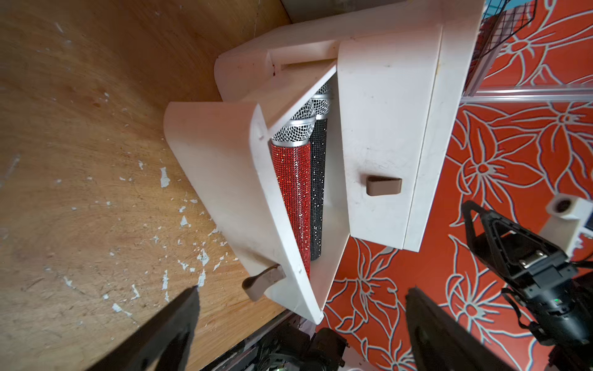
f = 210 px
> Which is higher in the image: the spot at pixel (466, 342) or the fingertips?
the fingertips
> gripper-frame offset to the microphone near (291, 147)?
left 0.7 centimetres, up 2.5 centimetres and forward 12.5 centimetres
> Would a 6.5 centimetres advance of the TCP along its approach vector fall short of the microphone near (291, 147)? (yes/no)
yes
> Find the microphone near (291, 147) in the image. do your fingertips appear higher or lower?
lower
